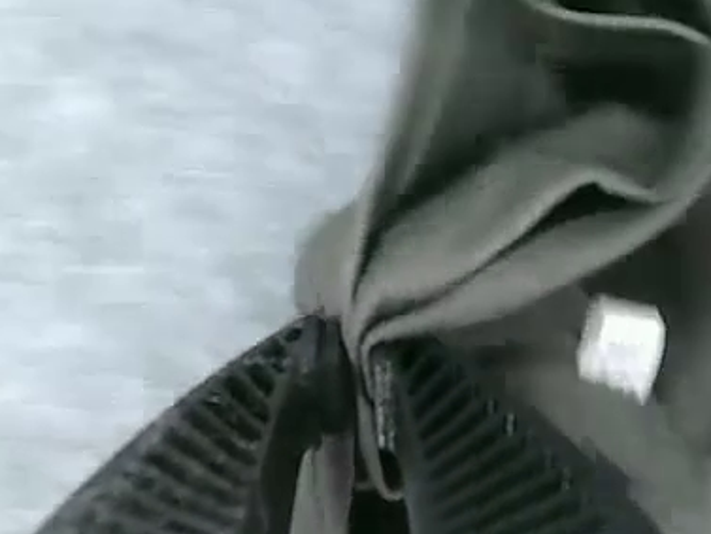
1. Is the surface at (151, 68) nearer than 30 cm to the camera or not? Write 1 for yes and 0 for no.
1
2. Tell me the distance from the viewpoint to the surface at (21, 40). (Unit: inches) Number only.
8.3
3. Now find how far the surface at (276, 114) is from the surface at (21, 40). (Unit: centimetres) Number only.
6.5
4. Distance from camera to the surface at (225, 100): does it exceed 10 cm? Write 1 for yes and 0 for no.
1
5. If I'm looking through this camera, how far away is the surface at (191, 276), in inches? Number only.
8.3
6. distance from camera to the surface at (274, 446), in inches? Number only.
4.2
